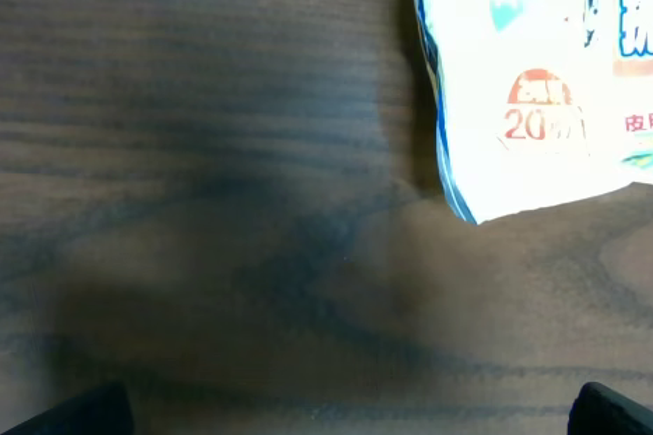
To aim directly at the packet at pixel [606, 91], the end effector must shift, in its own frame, up.
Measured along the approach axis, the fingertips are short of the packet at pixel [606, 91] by 9.0cm.
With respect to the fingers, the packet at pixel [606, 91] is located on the right.
